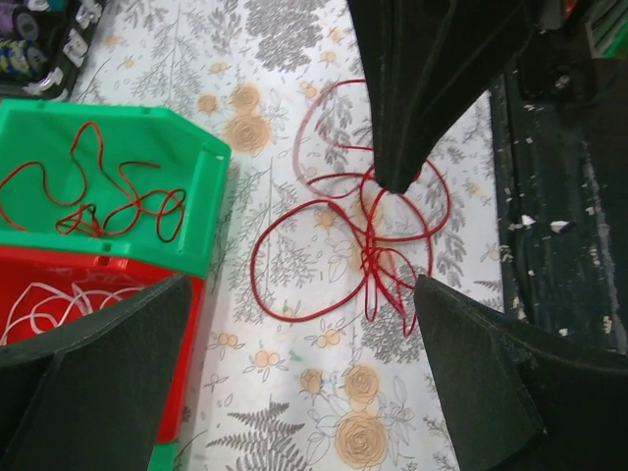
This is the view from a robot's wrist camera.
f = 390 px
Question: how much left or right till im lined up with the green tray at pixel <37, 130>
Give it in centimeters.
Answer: Looks like 22.7 centimeters to the left.

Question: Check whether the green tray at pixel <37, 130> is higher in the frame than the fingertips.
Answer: Yes.

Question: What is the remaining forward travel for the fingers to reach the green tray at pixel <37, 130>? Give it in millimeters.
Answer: Around 193 millimeters to go.

